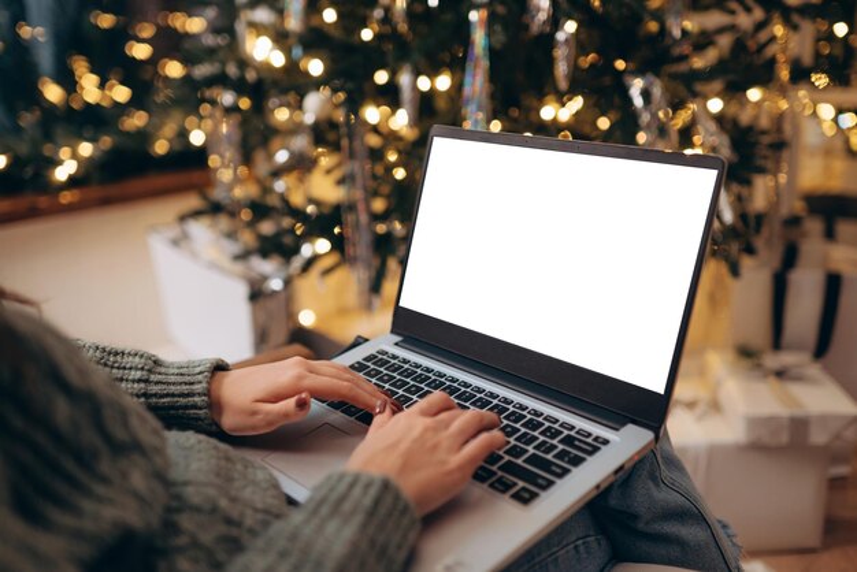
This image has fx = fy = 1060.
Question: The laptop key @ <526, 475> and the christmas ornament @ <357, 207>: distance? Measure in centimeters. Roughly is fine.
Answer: 81 centimeters

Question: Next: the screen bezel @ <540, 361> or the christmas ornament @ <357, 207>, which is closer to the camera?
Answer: The screen bezel

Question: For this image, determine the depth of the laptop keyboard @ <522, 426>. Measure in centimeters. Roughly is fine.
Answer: 93 centimeters

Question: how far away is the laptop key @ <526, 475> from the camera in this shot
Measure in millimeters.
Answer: 859 millimeters

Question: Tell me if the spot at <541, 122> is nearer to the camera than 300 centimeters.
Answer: Yes

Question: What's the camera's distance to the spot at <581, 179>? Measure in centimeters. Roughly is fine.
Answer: 96 centimeters

